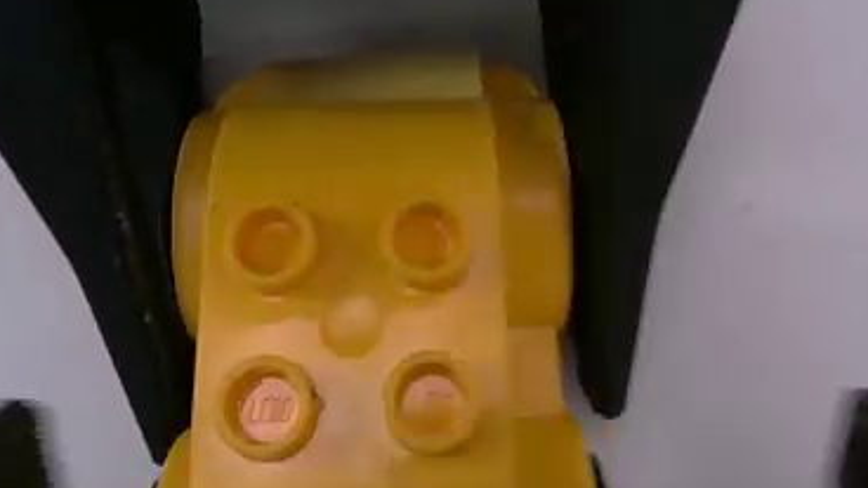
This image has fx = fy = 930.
1. Distance from the jaw tips to the yellow assembly at (350, 326) along the approach axis? Roughly is fine. Spell it out.
Ten millimetres.
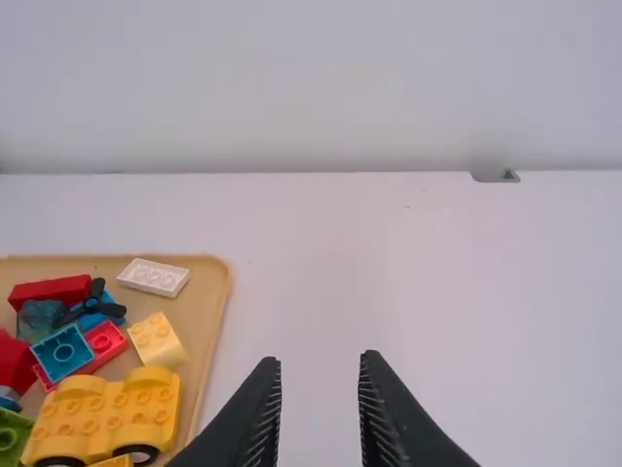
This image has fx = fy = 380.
2. Distance from the jaw tips to the white brick along the approach axis? Roughly is fine. Spell it out.
Two hundred fifty-eight millimetres.
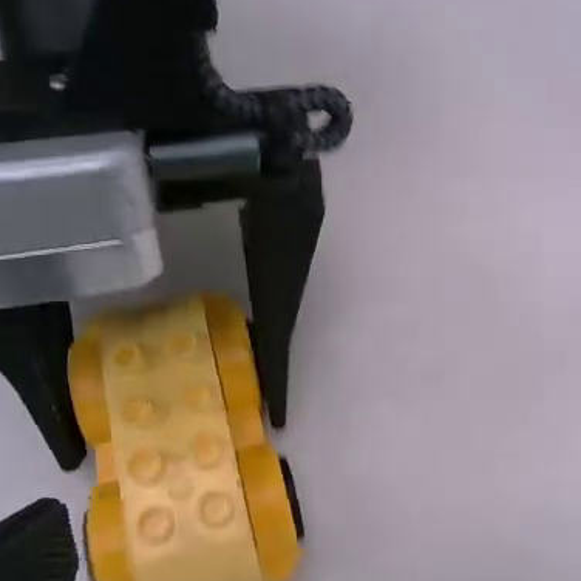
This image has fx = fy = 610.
3. Distance from the jaw tips to the yellow car along the approach axis? Roughly is fine. Spell it out.
Sixty millimetres.
